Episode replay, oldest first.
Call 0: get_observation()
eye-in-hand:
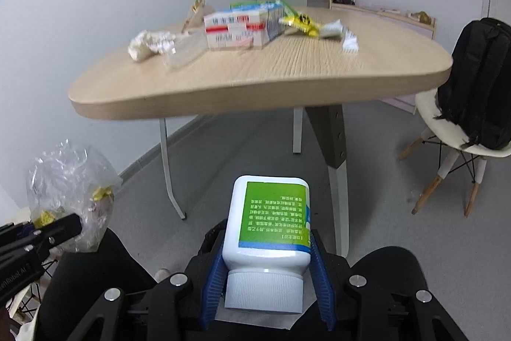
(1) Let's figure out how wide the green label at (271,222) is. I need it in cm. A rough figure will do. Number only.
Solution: 3
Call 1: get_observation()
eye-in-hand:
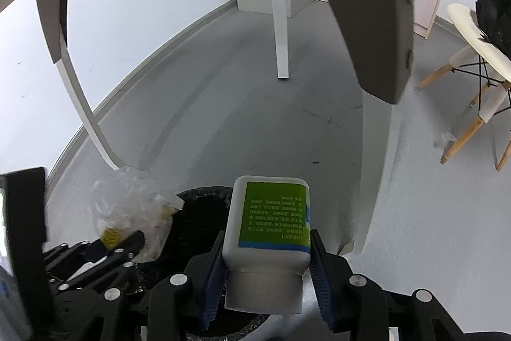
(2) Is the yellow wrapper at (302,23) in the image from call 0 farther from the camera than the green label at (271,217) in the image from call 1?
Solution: yep
